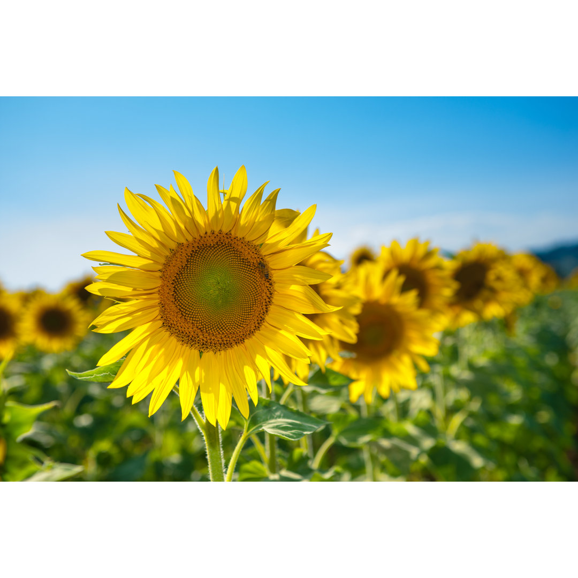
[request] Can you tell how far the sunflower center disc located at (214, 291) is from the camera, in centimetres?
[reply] About 57.0 centimetres.
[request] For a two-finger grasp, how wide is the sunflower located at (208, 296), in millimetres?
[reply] About 228 millimetres.
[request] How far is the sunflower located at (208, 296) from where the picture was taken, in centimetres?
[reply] About 57.0 centimetres.
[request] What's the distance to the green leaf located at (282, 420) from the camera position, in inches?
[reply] About 23.0 inches.
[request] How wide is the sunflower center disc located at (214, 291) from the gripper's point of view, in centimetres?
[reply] About 9.9 centimetres.
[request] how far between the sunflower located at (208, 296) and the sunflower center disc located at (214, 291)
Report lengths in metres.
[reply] About 0.006 metres.
